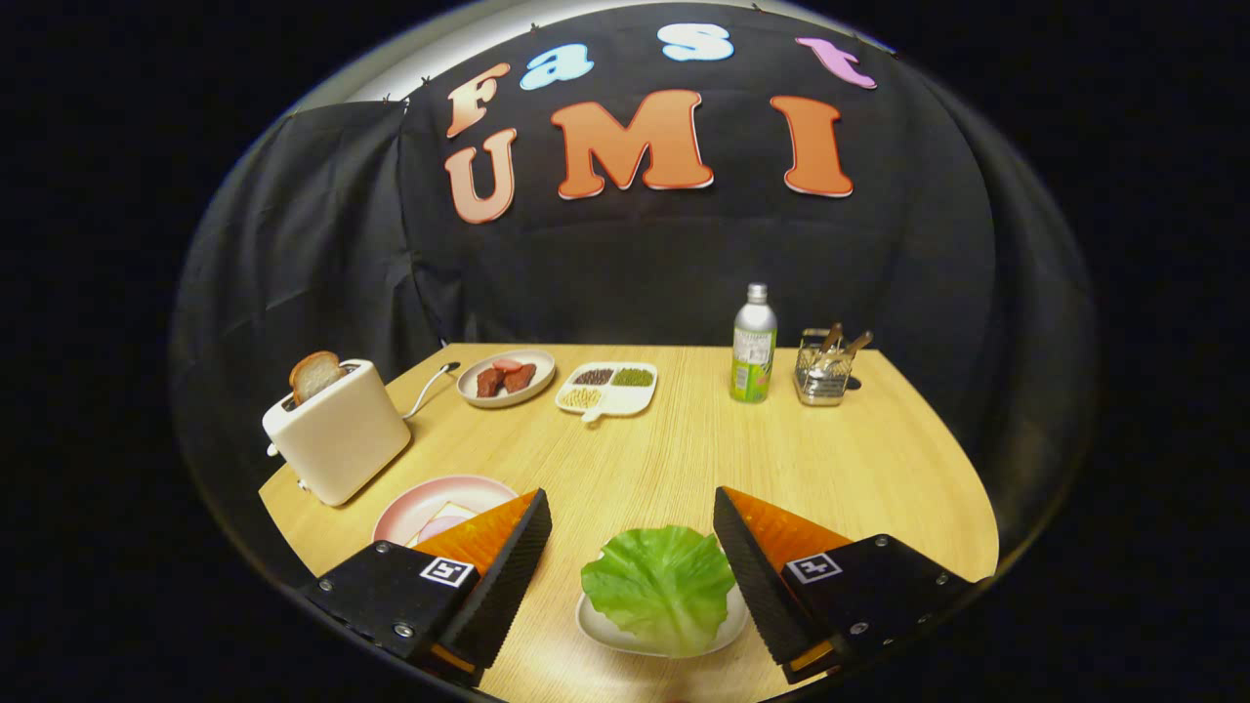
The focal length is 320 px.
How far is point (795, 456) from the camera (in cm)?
34.5
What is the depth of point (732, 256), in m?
0.662
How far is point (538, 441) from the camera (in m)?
0.424
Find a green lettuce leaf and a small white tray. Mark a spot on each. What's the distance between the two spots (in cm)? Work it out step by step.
Green lettuce leaf: pixel (657, 584), depth ≈ 19.0 cm
Small white tray: pixel (622, 398), depth ≈ 48.8 cm
Gap across the image ≈ 13.8 cm
Depth gap = 48.8 − 19.0 = 29.8 cm
Distance = √(gap across the image² + depth gap²) = √(13.8² + 29.8²) = 32.8 cm
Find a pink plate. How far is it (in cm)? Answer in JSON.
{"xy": [475, 491], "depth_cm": 31.0}
